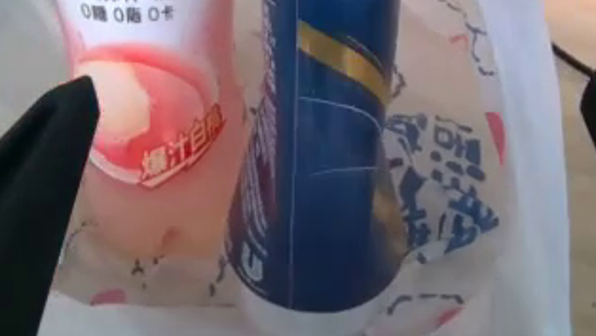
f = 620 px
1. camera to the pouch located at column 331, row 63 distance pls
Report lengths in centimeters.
12.6 centimeters
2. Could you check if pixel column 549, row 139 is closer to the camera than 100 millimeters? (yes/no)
no
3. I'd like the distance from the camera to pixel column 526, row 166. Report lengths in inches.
6.8 inches
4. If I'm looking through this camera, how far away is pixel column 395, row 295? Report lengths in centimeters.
20.6 centimeters
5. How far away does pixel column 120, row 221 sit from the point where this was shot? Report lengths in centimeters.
21.2 centimeters
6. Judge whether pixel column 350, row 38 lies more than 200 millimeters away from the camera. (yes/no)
no
